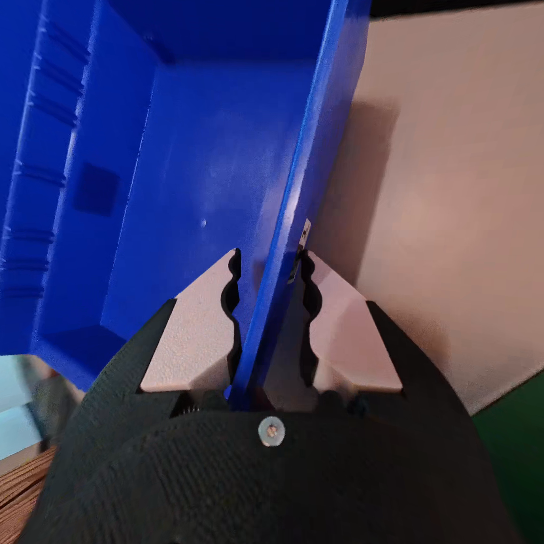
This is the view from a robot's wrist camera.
Estimate depth: the spot at pixel <418, 210>.
a: 47 mm
b: 309 mm
c: 165 mm
d: 88 mm
=> c
Please tell me the depth of the green bin at <515, 427> as seen from the camera.
a: 304 mm
b: 1425 mm
c: 140 mm
d: 658 mm
=> c
I need to know: is the wooden floor at <17, 471> over 1000 mm from the camera?
a: No
b: Yes
=> a
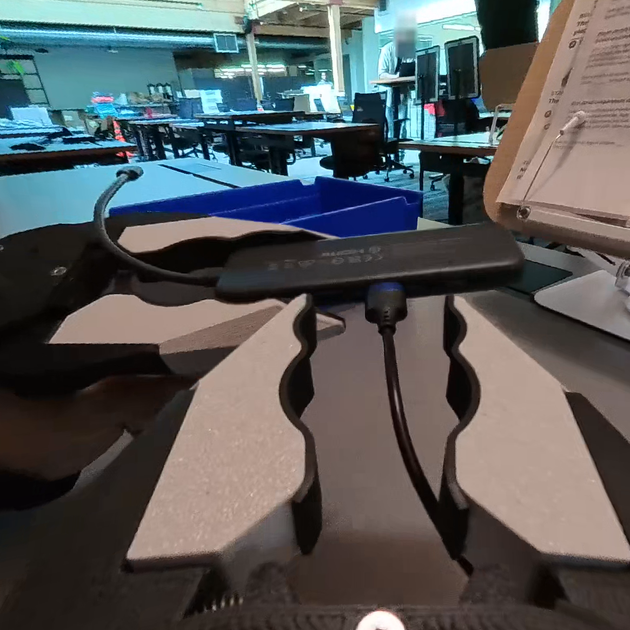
Estimate depth: the spot at pixel <603, 250>.
a: 163 mm
b: 617 mm
c: 317 mm
=> c
Please tell me the depth of the spot at pixel <598, 373> as seen from the camera.
a: 484 mm
b: 752 mm
c: 312 mm
d: 1168 mm
=> c
I need to know: is the spot at pixel <282, 459> over 200 mm from the camera?
a: No
b: Yes
=> a
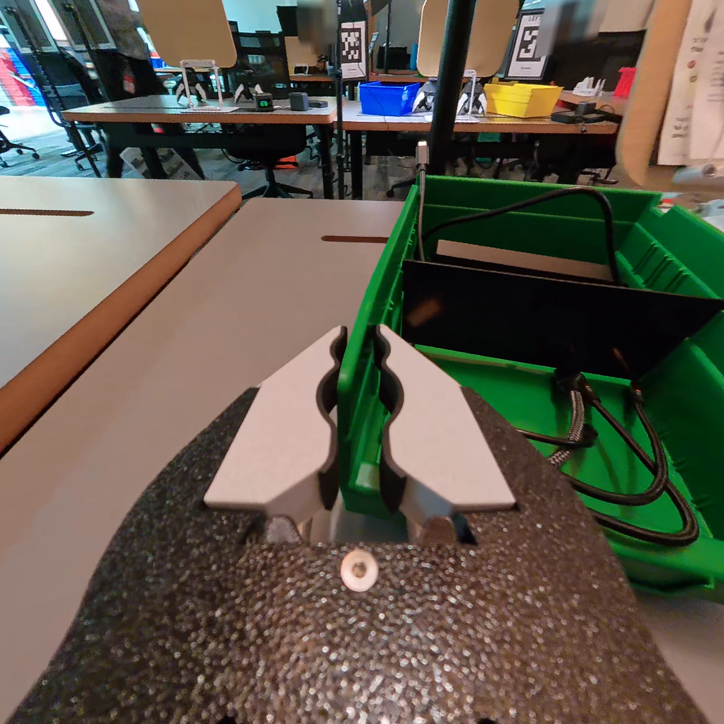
Estimate depth: the spot at pixel <278, 167>.
a: 5425 mm
b: 3348 mm
=> b
Please tell me the depth of the spot at pixel <568, 494> as seen from the camera.
a: 107 mm
b: 66 mm
=> b
I need to know: is the spot at pixel <579, 275> over 200 mm from the camera?
a: No
b: Yes
=> b
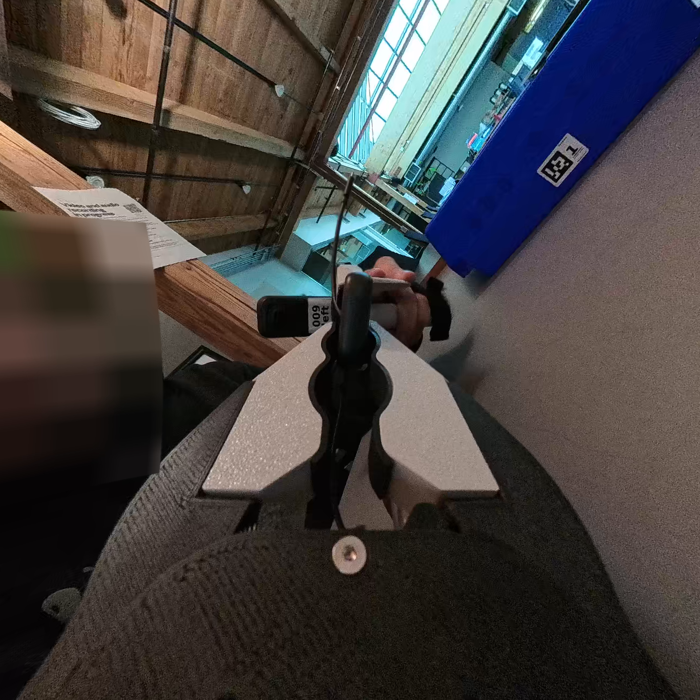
Estimate depth: the spot at pixel <226, 54>.
a: 5531 mm
b: 2903 mm
=> b
Please tell me the depth of the spot at pixel <49, 19> as seen from the camera.
a: 5474 mm
b: 3149 mm
c: 1811 mm
=> c
I need to know: is the hub at <354, 299> over 200 mm from the camera?
a: Yes
b: No
=> b
